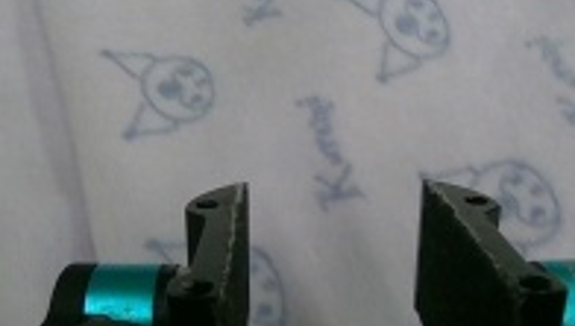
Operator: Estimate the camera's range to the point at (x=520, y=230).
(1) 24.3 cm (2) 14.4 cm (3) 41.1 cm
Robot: 2
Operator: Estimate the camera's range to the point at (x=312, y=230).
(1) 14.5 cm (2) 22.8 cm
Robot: 1
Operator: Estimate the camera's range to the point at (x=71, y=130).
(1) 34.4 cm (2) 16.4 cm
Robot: 2
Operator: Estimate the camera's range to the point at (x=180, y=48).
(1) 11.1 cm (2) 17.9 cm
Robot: 2
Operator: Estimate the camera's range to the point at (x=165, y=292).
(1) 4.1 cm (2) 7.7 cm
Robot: 2
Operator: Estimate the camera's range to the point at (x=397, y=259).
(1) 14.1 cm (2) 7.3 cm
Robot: 1
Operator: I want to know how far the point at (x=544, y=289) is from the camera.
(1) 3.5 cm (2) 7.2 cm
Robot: 2
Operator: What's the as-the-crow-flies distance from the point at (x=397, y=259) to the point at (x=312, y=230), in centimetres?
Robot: 2.0 cm
